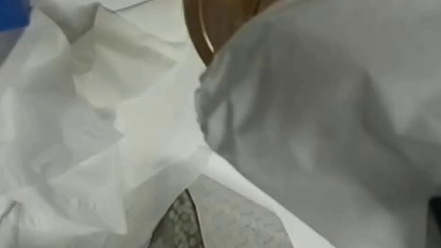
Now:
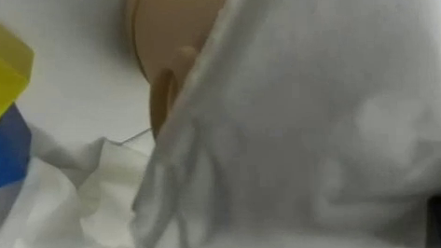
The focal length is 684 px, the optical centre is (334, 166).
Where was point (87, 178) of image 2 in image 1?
[79, 38]
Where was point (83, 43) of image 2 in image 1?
out of view
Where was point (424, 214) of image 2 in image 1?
moved
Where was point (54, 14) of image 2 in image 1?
out of view
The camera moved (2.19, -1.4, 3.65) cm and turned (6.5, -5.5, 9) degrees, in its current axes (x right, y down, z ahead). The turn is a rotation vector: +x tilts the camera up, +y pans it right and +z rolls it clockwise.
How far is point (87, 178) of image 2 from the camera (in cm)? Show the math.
In image 1: (79, 38)
Lens distortion: small
Without the rotation = (79, 38) rotated by (-6.5, 5.5, -9) degrees = (144, 154)
Shift in x = 144 - 87 = 57 px
Pixels from centre = 144 - 334 = -190 px
Depth = (focal length × move right - pixels from centre × move ahead) / shift = (684 × 2.19 - (-190) × 3.65) / 57 = (1497.96 - (-693.5)) / 57 = 2191.46 / 57 = 38.4 cm
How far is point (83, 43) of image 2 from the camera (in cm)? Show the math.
In image 1: out of view, so can't triangulate
Estimated depth ≈ 37.6 cm
